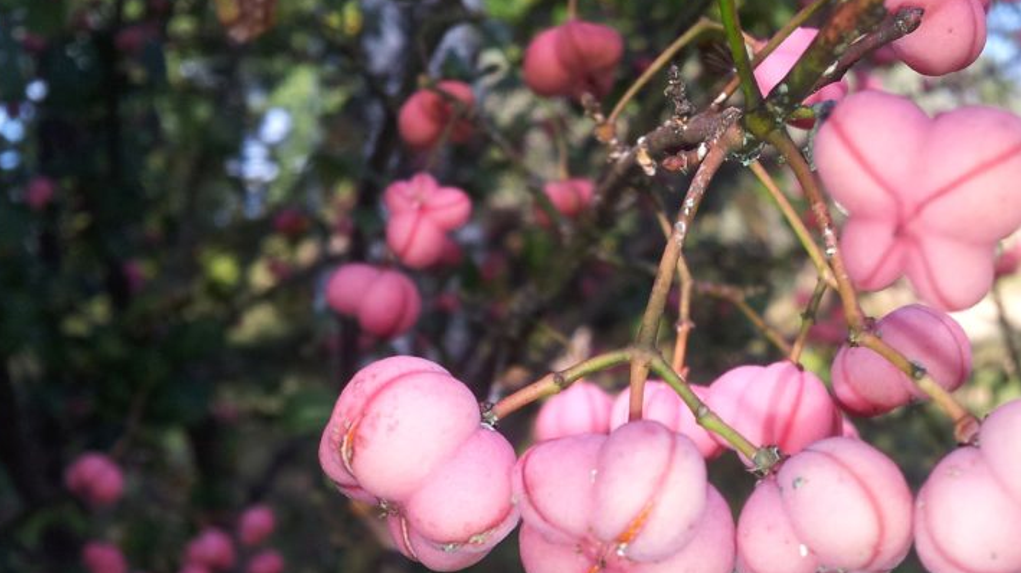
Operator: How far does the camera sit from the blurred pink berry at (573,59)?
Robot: ~205 mm
